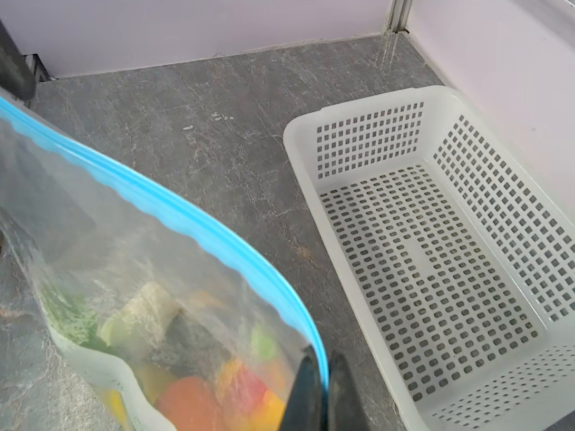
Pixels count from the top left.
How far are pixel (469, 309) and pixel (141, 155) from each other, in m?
Around 0.478 metres

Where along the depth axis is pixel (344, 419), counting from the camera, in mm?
Around 74 millimetres

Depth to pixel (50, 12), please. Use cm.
Around 60.7 centimetres

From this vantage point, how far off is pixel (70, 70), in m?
Around 0.691 metres

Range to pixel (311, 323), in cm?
Around 9.5 centimetres

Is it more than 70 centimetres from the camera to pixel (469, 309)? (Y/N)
N

